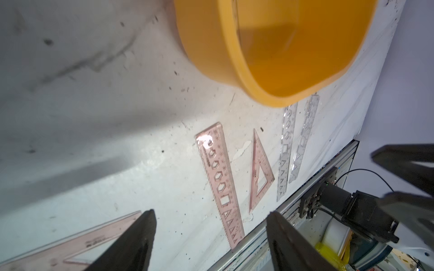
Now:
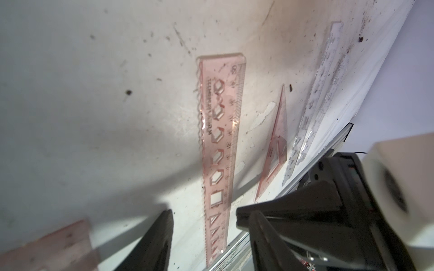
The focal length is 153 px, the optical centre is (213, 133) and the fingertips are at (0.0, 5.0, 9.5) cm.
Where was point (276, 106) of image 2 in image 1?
[252, 142]
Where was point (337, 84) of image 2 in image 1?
[314, 116]
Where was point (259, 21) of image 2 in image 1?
[227, 104]
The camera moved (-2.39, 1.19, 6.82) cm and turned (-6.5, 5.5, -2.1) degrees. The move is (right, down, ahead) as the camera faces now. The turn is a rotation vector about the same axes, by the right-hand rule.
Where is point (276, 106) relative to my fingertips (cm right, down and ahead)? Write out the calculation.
In image 1: (252, 142)
Lens distortion: small
Corrected for the turn = (252, 142) rotated by (6.5, -5.5, 2.1) degrees = (237, 126)
Shift in x = 237 - 276 = -39 px
Pixels from centre = 237 - 213 = 24 px
Depth = (focal length * move right - pixels from centre * move ahead) / shift = (153 * (-2.39) - 24 * 6.82) / (-39) = (-365.67 - 163.68) / (-39) = -529.35 / (-39) = 13.6 cm
Right of the camera ~ 5.6 cm
Down from the camera ~ -2.2 cm
From the fingertips = (right, down, depth) - fingertips = (5.6, -2.2, 13.6) - (0.0, 5.0, 9.5) = (5.6, -7.2, 4.1) cm
Between the fingers? no
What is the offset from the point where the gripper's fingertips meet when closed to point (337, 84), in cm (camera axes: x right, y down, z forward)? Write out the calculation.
In image 1: (314, 116)
Lens distortion: small
Corrected for the turn = (314, 116) rotated by (6.5, -5.5, 2.1) degrees = (296, 103)
Shift in x = 296 - 337 = -41 px
Pixels from centre = 296 - 213 = 83 px
Depth = (focal length * move right - pixels from centre * move ahead) / shift = (153 * (-2.39) - 83 * 6.82) / (-41) = (-365.67 - 566.06) / (-41) = -931.73 / (-41) = 22.7 cm
Right of the camera ~ 18.6 cm
Down from the camera ~ -6.9 cm
From the fingertips = (right, down, depth) - fingertips = (18.6, -6.9, 22.7) - (0.0, 5.0, 9.5) = (18.6, -11.9, 13.2) cm
Between the fingers? no
